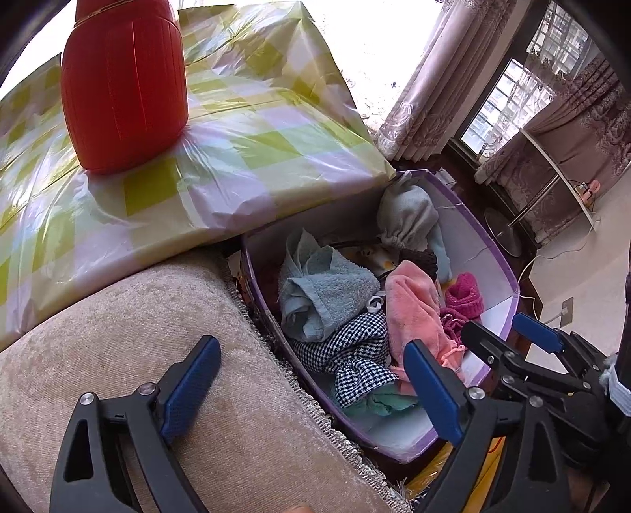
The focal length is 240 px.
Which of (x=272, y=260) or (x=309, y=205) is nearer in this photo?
(x=309, y=205)

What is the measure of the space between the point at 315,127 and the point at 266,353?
0.248 m

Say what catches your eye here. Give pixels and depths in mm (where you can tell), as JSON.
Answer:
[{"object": "grey drawstring bag", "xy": [406, 213], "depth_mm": 283}, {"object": "pink towel", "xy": [414, 311], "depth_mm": 205}, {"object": "purple-rimmed box", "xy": [477, 237], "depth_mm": 307}, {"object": "red plastic container", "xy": [122, 87]}, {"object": "beige cushion", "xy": [158, 335], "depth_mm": 95}, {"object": "magenta knitted hat", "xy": [465, 295], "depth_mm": 284}]

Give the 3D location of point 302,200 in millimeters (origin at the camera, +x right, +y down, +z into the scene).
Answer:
(-7, -61, 198)

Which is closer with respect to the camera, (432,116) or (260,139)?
(260,139)

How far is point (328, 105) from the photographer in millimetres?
268

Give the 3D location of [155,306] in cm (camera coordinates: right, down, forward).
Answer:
(-8.2, 1.8, 10.8)

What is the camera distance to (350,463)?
0.112 meters

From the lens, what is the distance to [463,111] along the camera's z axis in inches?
39.18

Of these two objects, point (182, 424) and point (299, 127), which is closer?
point (182, 424)

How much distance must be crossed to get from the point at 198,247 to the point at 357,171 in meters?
0.167

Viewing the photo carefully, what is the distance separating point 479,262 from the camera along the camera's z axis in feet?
1.041

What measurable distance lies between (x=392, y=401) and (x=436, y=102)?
50.60 inches

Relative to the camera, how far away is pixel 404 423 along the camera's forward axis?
0.688 ft

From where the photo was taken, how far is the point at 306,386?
155 millimetres

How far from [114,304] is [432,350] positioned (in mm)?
236

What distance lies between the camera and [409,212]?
0.283 metres

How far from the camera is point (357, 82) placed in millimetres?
843
